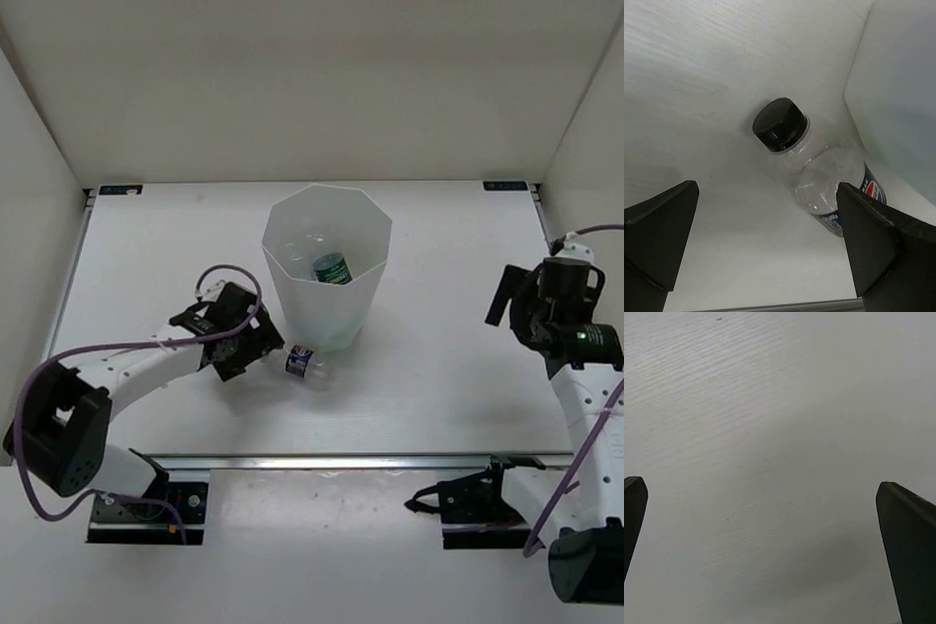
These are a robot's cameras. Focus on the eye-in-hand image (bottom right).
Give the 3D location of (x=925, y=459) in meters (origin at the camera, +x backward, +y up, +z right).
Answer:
(-0.334, 0.007, 0.126)

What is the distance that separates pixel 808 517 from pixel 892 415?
115 millimetres

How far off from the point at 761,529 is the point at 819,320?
0.612 feet

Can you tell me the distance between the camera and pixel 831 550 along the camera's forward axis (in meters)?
0.339

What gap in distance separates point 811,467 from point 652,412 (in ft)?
0.477

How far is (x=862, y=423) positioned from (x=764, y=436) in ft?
0.277

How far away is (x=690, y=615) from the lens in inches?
13.52

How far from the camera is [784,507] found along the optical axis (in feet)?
1.103

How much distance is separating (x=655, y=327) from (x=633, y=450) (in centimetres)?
10.8

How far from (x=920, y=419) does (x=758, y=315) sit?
0.541 feet

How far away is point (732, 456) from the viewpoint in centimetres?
33.2

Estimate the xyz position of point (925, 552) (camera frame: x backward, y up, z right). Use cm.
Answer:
(-10.2, -2.2, 3.8)

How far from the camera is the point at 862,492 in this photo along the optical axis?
33.6cm

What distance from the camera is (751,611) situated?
34.3 centimetres

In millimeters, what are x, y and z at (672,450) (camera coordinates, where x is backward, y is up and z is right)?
(-332, 15, -92)

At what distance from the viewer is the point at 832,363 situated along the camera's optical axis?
1.072 feet

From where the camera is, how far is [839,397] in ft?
1.079

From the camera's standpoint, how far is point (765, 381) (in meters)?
0.327
